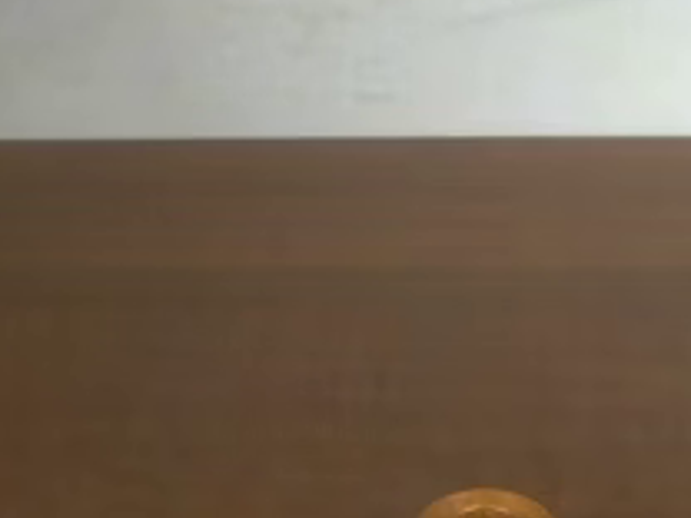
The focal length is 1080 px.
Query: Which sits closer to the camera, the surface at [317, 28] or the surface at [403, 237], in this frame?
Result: The surface at [403, 237]
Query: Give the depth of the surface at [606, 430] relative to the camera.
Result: Approx. 15.2 inches
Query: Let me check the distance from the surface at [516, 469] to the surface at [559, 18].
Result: Approx. 12.1 inches
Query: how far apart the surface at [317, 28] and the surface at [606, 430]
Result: Approx. 12.3 inches
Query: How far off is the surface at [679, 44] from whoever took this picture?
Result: Approx. 23.3 inches
